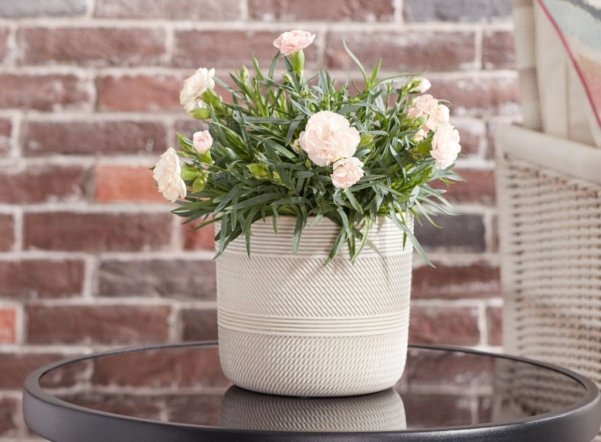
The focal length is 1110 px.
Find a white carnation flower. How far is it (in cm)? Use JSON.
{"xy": [328, 138], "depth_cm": 88.7}
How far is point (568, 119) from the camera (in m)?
1.220
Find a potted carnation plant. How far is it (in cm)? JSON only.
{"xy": [310, 217], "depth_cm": 95.4}
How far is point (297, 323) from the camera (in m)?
0.954
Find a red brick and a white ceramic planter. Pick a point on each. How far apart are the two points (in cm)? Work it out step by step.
Red brick: at (404, 50), depth ≈ 147.0 cm
White ceramic planter: at (314, 312), depth ≈ 95.2 cm
Gap across the image ≈ 32.9 cm
Depth gap = 147.0 − 95.2 = 51.8 cm
Distance = √(gap across the image² + depth gap²) = √(32.9² + 51.8²) = 61.4 cm
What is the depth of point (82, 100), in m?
1.458
